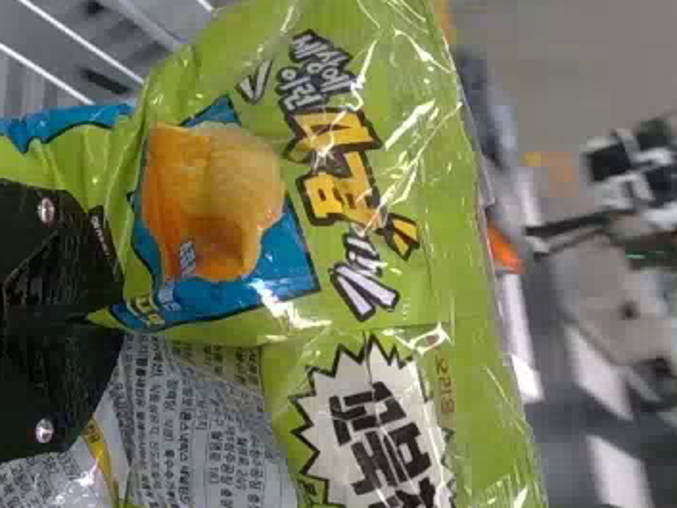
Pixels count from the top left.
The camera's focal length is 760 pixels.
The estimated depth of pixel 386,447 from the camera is 149 mm.
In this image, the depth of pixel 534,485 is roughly 157 mm.
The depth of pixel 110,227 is 168 mm.
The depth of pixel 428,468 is 149 mm.
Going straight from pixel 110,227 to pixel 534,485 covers 108 mm.
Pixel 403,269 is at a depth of 157 mm.
